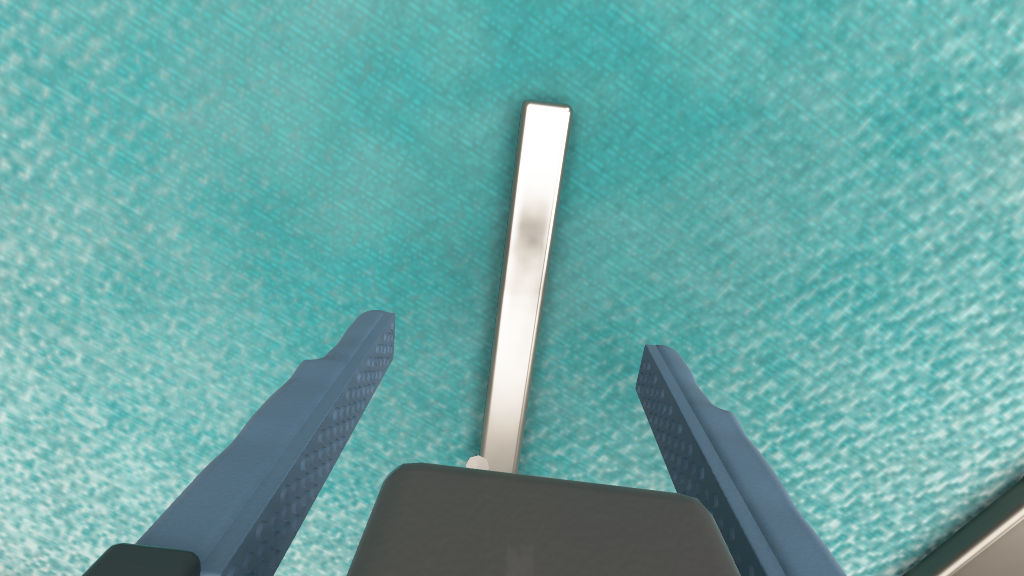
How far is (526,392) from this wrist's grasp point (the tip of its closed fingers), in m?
0.04

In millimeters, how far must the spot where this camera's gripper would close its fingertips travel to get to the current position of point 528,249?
40

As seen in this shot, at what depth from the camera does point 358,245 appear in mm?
196

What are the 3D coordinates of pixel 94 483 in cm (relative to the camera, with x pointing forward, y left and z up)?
(23.8, 19.6, -9.2)

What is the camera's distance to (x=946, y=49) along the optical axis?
0.17 m

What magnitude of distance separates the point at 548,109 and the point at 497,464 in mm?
145

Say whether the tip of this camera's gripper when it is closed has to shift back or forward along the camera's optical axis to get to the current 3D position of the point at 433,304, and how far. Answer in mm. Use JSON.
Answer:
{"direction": "forward", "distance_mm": 36}

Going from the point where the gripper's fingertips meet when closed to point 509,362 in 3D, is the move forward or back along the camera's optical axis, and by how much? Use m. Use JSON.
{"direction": "forward", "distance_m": 0.035}

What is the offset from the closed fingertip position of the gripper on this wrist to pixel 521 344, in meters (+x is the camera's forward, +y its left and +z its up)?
(0.032, -0.002, -0.001)

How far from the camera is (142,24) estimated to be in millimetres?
173

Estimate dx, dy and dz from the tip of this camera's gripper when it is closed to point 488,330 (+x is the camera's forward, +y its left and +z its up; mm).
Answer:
(39, 11, 4)

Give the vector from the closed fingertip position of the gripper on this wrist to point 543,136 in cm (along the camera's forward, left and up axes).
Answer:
(0.6, -0.9, 7.3)

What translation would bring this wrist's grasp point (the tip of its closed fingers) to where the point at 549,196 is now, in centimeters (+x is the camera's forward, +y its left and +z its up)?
(1.3, -1.1, 5.3)

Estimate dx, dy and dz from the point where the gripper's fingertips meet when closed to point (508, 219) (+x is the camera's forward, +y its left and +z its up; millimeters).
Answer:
(17, 3, 46)

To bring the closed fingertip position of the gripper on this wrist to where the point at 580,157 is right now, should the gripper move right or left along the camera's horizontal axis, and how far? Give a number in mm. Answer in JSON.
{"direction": "right", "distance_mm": 23}

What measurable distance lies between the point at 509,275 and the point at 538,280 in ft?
0.04

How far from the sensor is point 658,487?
0.23 m

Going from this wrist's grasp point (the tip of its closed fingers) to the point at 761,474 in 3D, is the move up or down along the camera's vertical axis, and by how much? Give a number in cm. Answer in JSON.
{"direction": "down", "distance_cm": 1.8}

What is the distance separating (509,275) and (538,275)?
0.01 meters

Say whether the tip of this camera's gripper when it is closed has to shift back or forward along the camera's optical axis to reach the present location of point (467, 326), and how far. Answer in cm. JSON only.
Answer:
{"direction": "forward", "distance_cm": 3.9}
